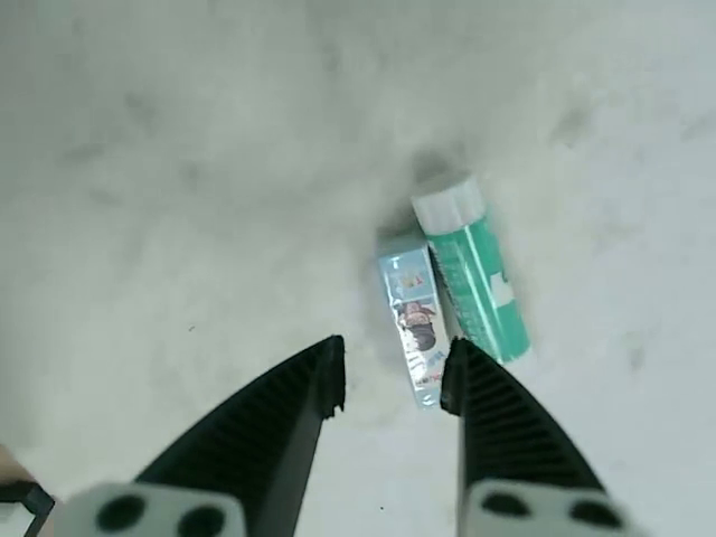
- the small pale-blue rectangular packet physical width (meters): 0.016
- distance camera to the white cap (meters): 0.148
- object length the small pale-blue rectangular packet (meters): 0.059
